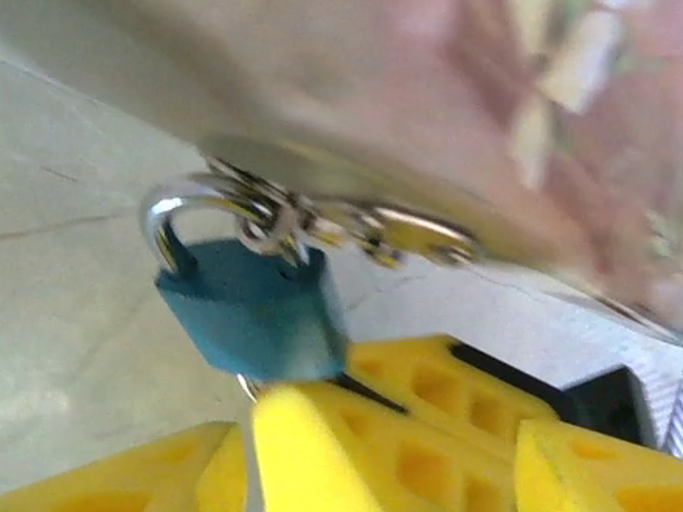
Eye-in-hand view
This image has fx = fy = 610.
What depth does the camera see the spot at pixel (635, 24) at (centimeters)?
6.6 cm
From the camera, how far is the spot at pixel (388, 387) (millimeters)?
117 mm
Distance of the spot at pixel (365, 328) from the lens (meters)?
0.186 m
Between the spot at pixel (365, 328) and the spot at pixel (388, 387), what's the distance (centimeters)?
7.0 cm
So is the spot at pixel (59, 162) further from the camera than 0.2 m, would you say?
no
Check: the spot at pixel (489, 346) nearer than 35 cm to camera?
yes
